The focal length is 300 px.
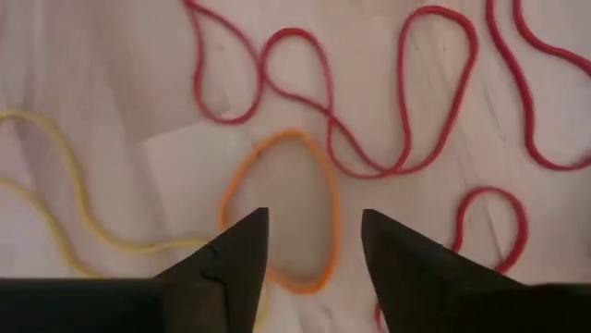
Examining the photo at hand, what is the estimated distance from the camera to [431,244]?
7.7 centimetres

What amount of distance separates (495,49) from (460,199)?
0.215 feet

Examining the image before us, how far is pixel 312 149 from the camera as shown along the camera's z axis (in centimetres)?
12.8

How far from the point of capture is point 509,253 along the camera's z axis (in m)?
0.128

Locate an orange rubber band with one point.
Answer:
(281, 208)

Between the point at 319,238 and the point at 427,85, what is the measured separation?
0.080 meters

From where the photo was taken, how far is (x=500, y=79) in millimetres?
127

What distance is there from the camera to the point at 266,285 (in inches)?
5.10

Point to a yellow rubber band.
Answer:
(79, 191)

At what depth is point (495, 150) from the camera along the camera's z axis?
5.00 inches

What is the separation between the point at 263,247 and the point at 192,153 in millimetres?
59

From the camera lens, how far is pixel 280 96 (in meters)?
0.128

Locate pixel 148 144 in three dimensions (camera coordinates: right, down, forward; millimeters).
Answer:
(-63, -10, 129)

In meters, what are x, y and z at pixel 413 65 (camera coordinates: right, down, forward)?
(0.051, -0.044, 0.127)

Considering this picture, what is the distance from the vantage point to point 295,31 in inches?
5.01

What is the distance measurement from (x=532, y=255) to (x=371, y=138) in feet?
0.282

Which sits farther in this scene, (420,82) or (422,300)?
(420,82)
